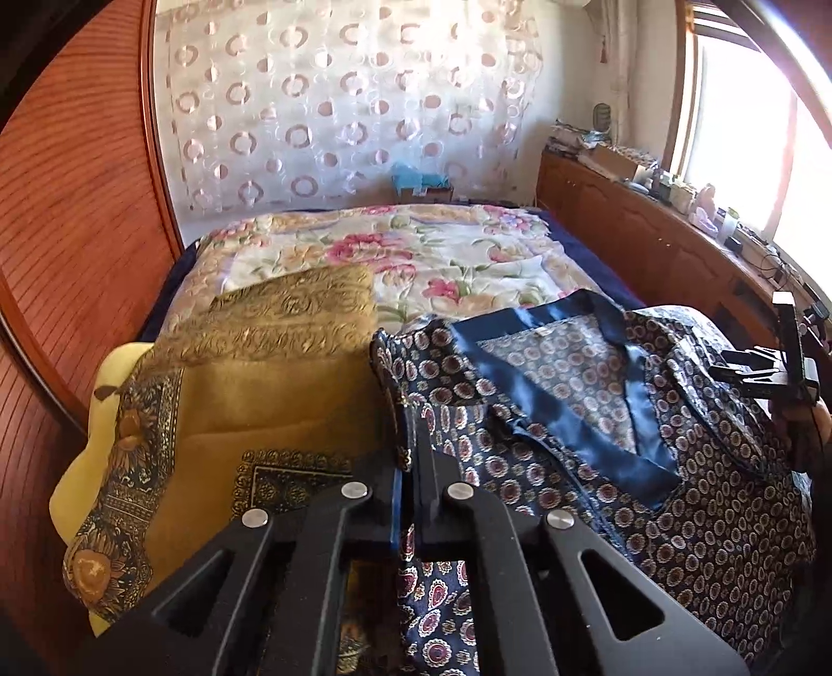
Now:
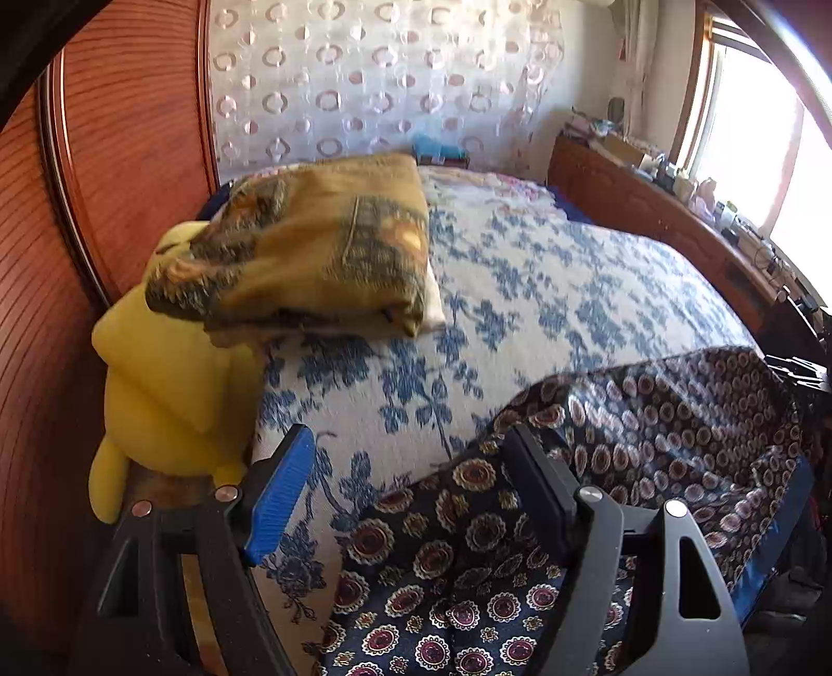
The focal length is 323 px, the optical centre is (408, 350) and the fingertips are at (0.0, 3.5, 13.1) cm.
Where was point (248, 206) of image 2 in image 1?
[135, 435]
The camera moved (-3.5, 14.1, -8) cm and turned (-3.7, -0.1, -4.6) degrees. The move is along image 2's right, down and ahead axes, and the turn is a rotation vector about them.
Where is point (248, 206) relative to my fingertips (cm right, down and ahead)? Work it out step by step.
Match in image 1: (135, 435)
Lens distortion: too large to triangulate
Depth by eye: about 21.5 cm
Right of the camera: about -12.7 cm
Down from the camera: about -11.4 cm
Offset = (right, down, depth) - fingertips = (-12.7, -11.4, 21.5) - (0.0, 3.5, 13.1) = (-12.7, -14.9, 8.4) cm
If I closed now, would that point be between the fingertips? no
